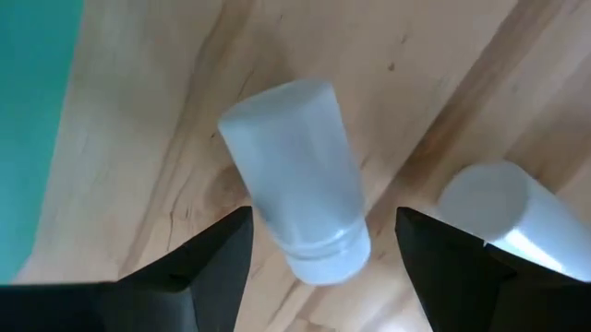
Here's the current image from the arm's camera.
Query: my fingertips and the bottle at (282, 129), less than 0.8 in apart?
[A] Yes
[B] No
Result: B
